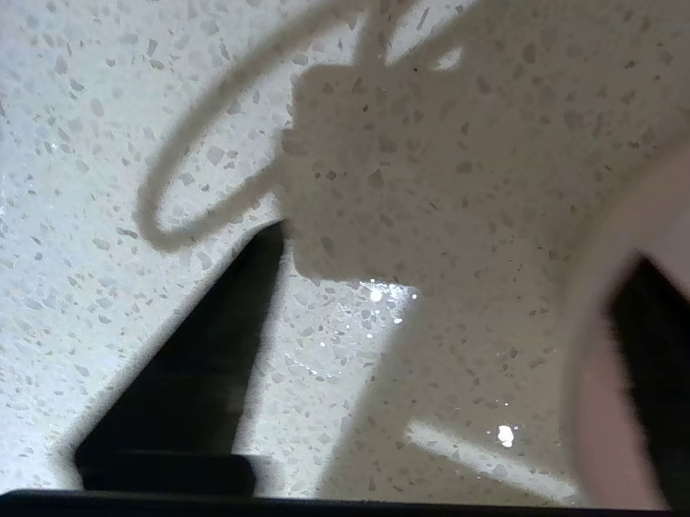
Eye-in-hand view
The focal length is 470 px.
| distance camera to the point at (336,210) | 0.141 m. |
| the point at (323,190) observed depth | 0.140 m. |
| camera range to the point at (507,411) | 0.154 m. |
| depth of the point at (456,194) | 0.133 m. |
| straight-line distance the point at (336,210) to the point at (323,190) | 0.007 m. |
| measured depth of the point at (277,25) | 0.129 m. |
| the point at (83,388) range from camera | 0.181 m. |
